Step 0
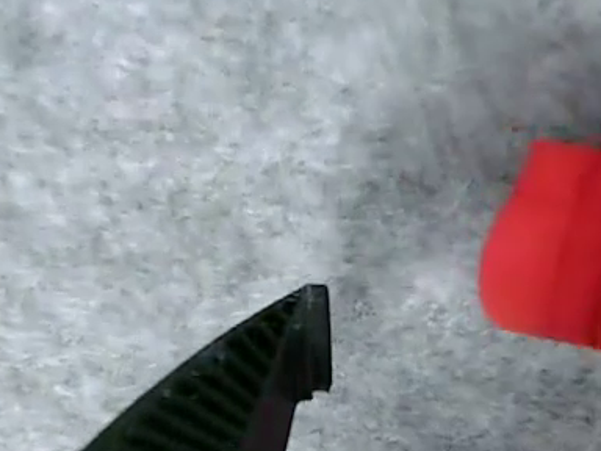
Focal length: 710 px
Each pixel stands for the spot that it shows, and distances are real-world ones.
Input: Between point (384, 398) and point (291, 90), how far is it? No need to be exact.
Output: approx. 69 millimeters
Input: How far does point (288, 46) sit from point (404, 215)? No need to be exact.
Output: approx. 35 millimeters
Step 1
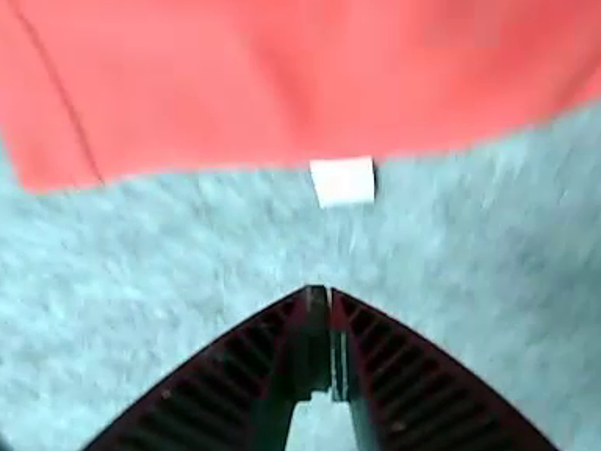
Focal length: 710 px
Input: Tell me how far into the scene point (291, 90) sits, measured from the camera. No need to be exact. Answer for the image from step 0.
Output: approx. 111 millimeters
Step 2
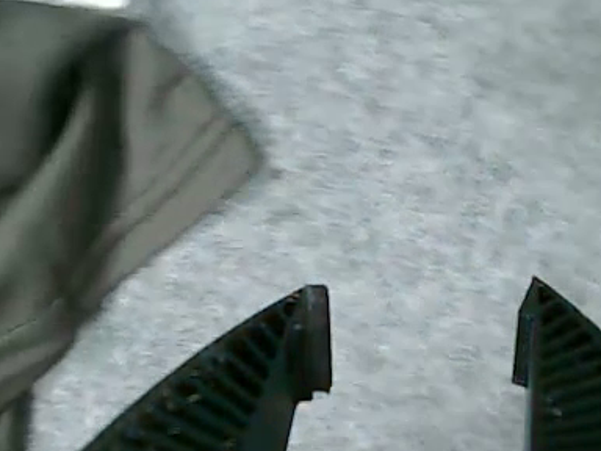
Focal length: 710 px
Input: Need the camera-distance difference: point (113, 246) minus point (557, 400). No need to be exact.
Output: approx. 153 millimeters
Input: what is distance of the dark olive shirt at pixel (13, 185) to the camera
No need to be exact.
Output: approx. 232 millimeters
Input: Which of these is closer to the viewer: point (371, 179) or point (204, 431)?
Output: point (204, 431)
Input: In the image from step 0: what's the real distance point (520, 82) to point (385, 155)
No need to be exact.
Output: approx. 24 millimeters
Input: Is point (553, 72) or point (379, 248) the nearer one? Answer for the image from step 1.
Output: point (553, 72)
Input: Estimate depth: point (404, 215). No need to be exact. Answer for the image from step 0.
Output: approx. 122 millimeters
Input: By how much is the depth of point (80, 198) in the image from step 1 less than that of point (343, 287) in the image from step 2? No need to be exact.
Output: 62 millimeters
